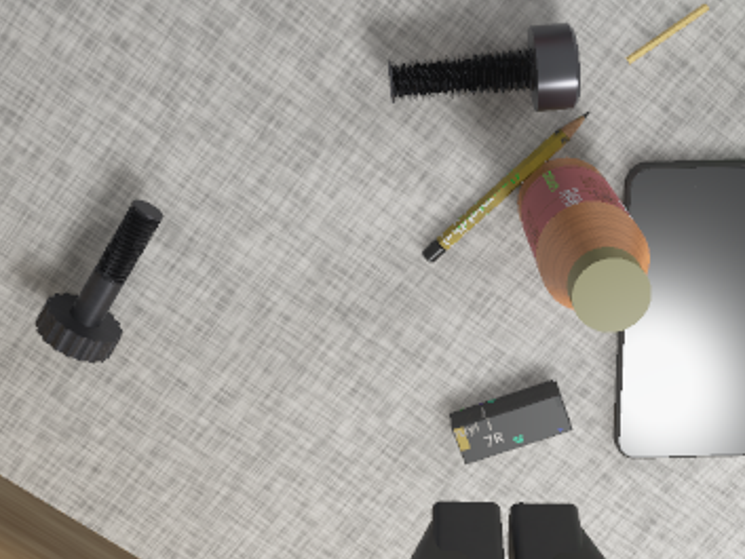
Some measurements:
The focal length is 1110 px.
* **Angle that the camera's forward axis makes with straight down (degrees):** 21°
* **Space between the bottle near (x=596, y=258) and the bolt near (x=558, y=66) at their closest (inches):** 1.1 inches
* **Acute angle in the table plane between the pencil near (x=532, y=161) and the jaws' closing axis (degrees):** 44°
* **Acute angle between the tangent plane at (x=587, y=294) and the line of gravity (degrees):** 90°
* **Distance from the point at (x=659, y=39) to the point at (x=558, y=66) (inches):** 2.4 inches
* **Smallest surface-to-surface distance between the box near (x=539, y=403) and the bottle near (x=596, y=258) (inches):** 2.7 inches
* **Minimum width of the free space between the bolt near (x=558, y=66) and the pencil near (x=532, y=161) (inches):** 0.5 inches
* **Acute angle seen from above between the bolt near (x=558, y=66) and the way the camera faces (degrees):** 82°
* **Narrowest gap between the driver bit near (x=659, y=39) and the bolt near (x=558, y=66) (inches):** 1.0 inches
